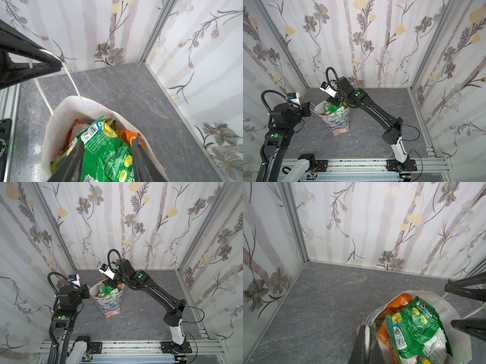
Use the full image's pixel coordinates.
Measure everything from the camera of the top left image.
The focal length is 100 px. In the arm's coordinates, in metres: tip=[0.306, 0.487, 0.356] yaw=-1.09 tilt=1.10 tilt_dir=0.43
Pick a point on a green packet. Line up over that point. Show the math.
Green packet: at (104, 151)
Spot straight below the gripper: (99, 156)
Error right in the picture ~ 0.008 m
Error up in the picture ~ 0.007 m
Picture right, in the arm's axes = (cos(yaw), sin(yaw)) = (cos(-1.09), sin(-1.09)) = (0.462, -0.887)
Picture up, in the arm's axes = (-sin(yaw), cos(yaw)) = (0.887, 0.462)
Move = error right * picture right + error up * picture up = 0.008 * (0.462, -0.887) + 0.007 * (0.887, 0.462) = (0.010, -0.004) m
Goal = tip + move = (0.306, 0.487) + (0.010, -0.004) = (0.316, 0.483) m
Length of the move = sqrt(0.010**2 + (-0.004)**2) = 0.011 m
Already lined up (within 0.02 m)? 0.011 < 0.02, so yes
